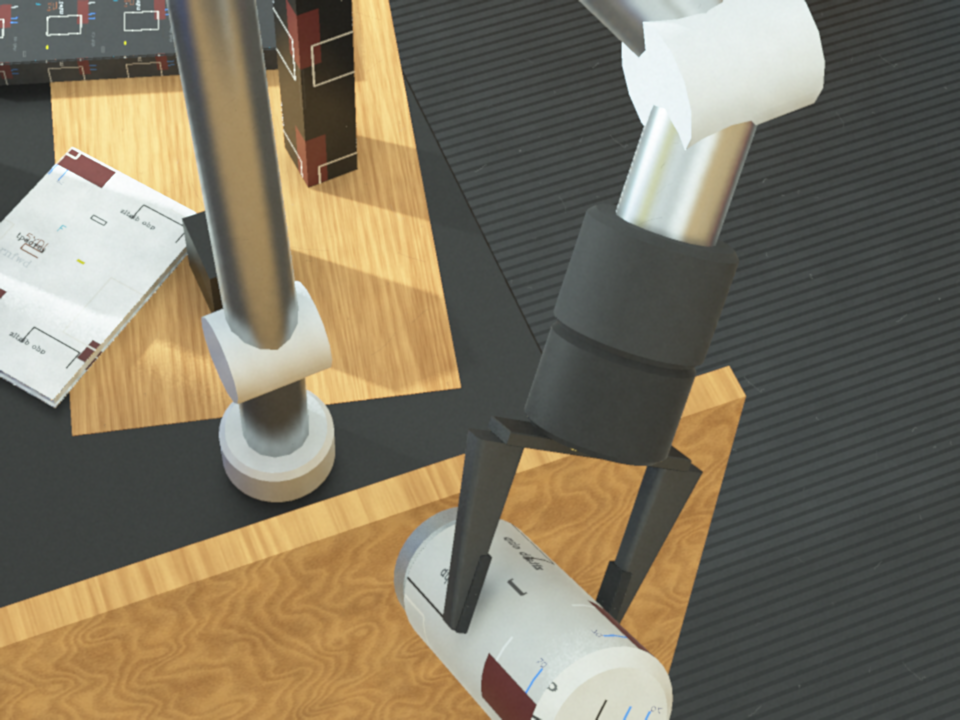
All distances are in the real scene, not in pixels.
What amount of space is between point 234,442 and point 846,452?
3.212 ft

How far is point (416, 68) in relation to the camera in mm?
2325

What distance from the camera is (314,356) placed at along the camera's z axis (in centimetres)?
115.2

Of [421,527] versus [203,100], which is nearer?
[421,527]

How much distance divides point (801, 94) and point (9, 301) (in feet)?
2.340

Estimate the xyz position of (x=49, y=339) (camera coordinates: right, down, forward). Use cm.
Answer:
(-28.8, -1.4, 131.0)

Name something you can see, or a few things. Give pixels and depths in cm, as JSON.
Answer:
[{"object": "book", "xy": [79, 270], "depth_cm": 134.1}]

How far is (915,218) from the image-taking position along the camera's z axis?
2228mm

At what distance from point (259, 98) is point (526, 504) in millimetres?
251

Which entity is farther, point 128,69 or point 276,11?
point 128,69

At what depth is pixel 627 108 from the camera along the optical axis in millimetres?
2302

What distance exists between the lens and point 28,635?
0.932 metres

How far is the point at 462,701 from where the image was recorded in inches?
47.79

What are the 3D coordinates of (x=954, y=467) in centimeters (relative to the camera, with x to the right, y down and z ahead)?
(49.8, 11.3, 205.2)

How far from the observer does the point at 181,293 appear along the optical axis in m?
1.347

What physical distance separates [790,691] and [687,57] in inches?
49.66

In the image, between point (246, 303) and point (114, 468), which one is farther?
point (114, 468)

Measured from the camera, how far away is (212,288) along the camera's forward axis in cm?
129.8
